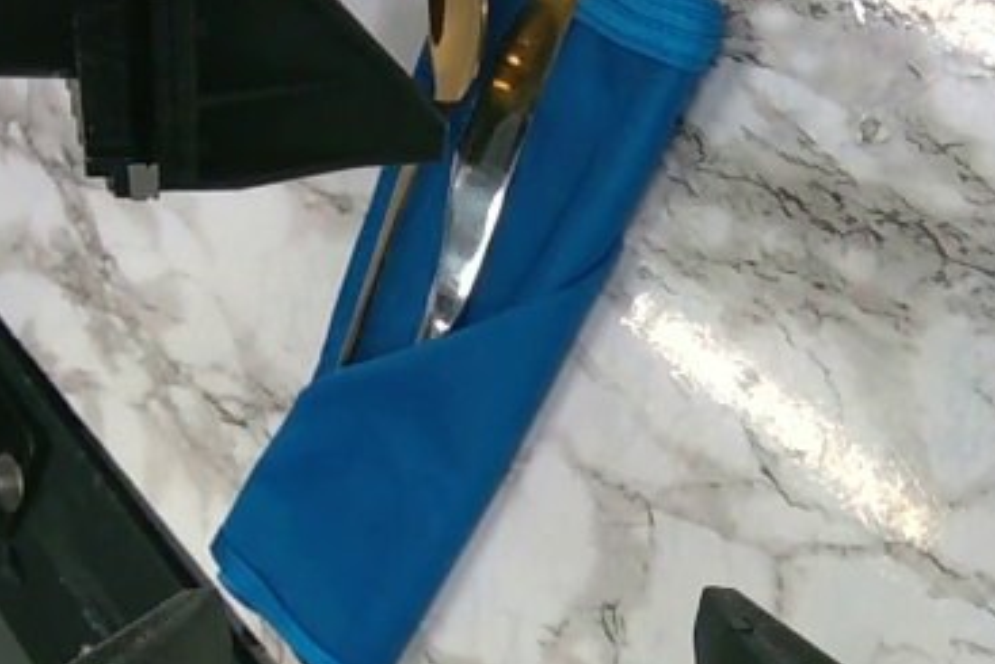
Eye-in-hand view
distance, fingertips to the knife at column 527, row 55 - 205 millimetres
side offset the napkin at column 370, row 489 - left: 36 millimetres
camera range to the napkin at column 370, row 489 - 348 millimetres
